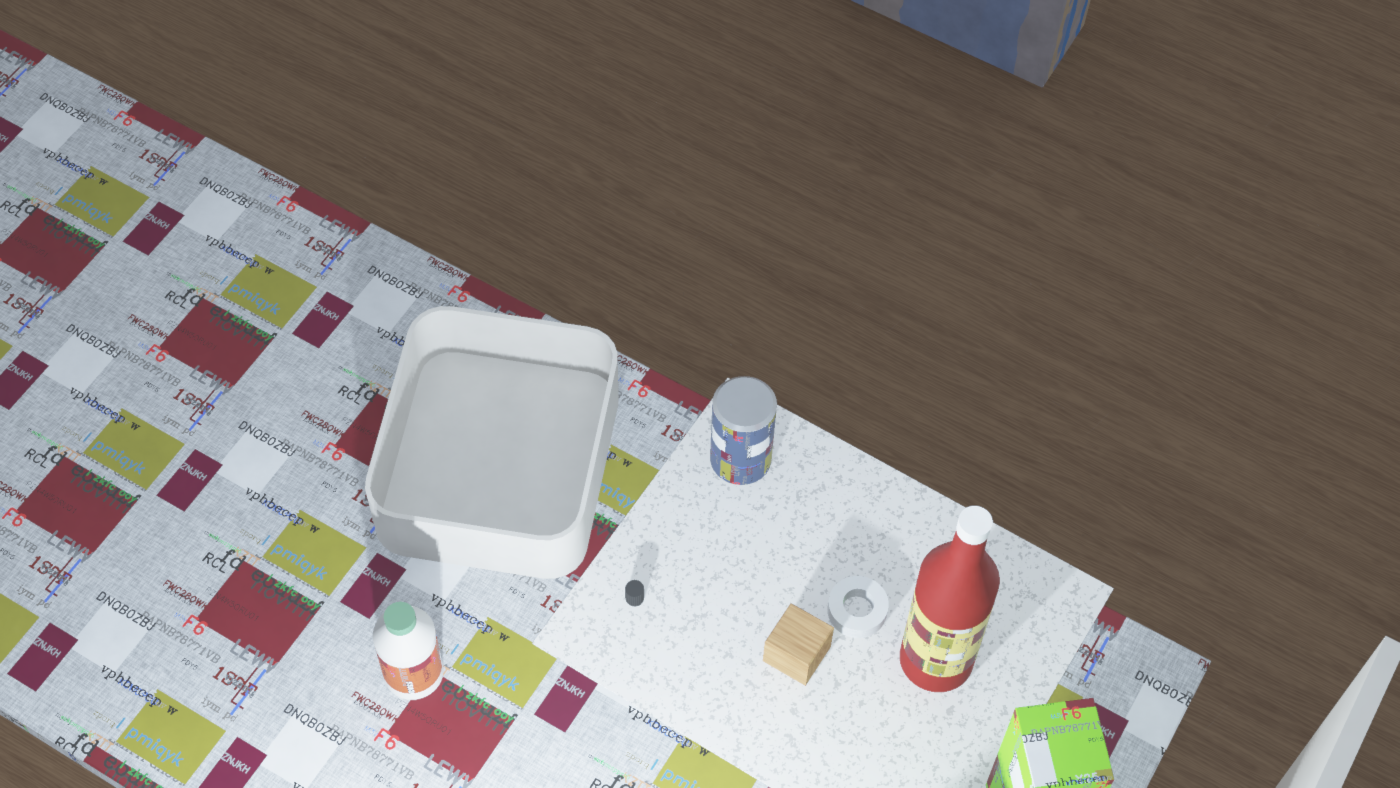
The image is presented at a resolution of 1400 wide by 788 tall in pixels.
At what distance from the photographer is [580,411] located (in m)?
2.247

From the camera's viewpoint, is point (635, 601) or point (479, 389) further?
point (479, 389)

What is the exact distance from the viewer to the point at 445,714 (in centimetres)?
206.8

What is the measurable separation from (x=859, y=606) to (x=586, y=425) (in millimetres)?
356

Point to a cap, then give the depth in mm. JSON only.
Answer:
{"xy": [634, 593], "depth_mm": 2113}

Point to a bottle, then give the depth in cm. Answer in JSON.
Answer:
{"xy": [951, 607], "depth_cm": 192.6}

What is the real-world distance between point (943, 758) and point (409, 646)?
53.6 centimetres

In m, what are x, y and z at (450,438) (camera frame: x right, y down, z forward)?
(-0.268, 0.048, 2.227)

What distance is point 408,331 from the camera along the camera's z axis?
7.207 ft

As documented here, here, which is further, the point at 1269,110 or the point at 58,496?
the point at 1269,110

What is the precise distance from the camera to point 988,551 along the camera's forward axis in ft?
7.123

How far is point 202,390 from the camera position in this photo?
2256 mm

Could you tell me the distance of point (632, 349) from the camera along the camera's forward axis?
10.917 ft

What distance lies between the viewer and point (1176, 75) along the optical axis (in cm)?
364.0

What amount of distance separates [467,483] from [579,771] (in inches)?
13.53

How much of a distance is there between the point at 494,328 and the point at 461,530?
25.4cm

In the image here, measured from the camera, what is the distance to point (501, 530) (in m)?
2.077

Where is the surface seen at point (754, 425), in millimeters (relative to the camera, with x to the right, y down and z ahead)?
(55, 32, 2104)

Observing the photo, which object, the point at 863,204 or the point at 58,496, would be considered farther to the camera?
the point at 863,204
